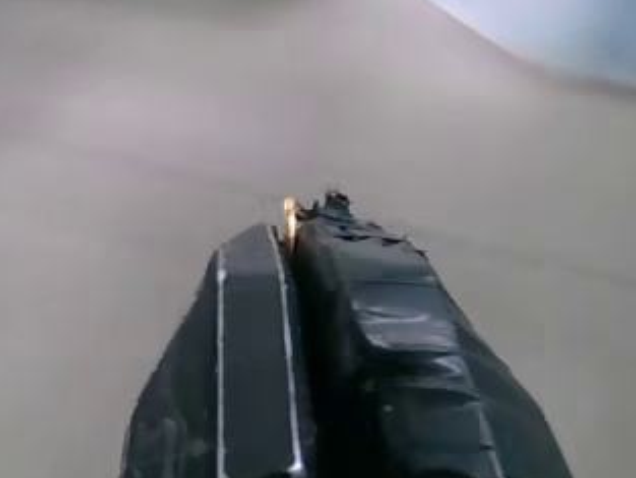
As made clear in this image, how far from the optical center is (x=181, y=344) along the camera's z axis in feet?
0.233

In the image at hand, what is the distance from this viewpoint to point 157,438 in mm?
64

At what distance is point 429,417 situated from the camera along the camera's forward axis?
6.4 cm

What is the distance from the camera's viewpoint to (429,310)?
7.5 centimetres

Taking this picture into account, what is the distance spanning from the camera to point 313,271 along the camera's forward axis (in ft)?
0.274

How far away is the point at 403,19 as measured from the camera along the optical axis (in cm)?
33.0

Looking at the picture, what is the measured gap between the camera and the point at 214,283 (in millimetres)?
76

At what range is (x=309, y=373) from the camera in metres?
0.076
